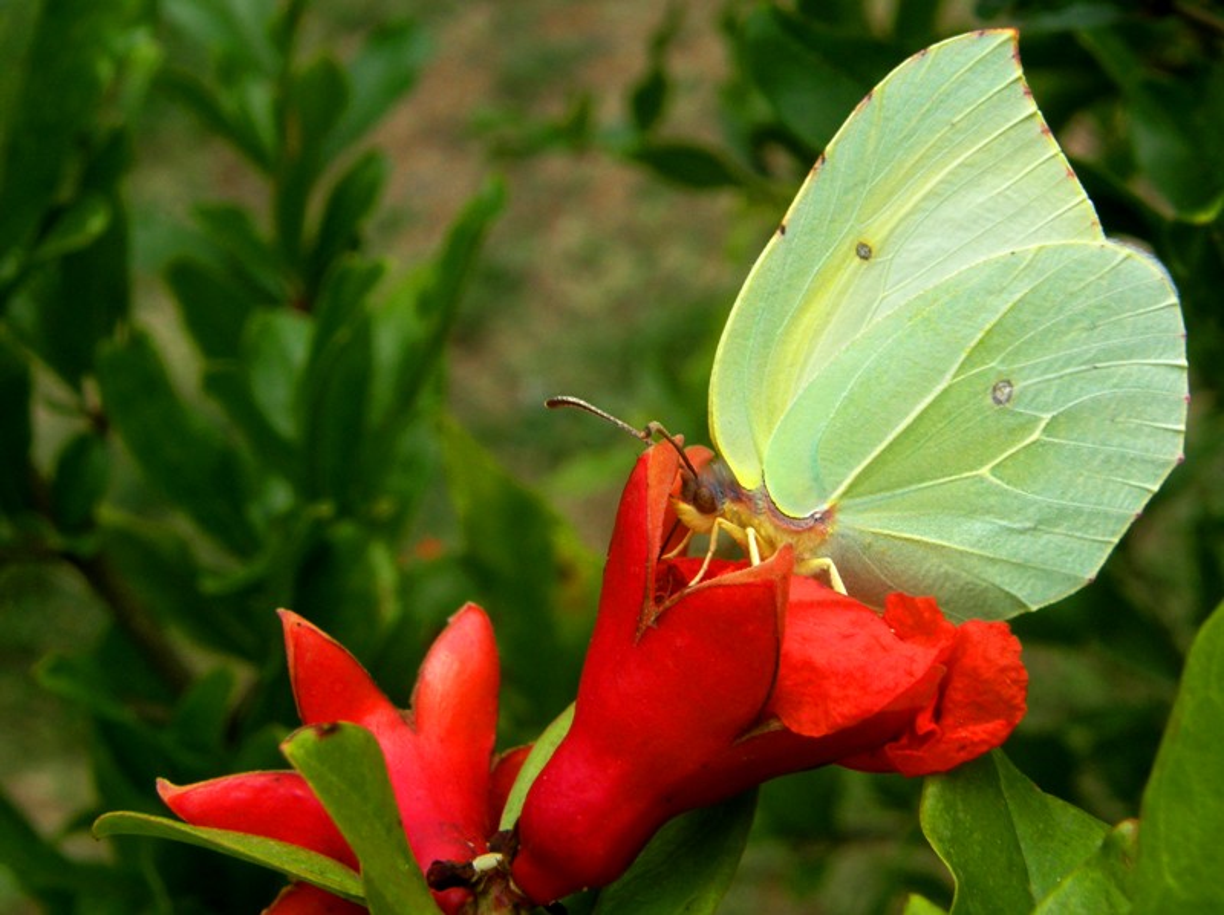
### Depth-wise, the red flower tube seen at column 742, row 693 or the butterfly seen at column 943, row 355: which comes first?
The red flower tube is nearer.

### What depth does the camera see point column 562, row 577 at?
It's about 15.9 cm away.

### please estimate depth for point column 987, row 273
That's 14.2 cm.

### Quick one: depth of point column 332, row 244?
Roughly 17.6 cm from the viewpoint.

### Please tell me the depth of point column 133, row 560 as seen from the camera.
Estimated at 16.2 cm.

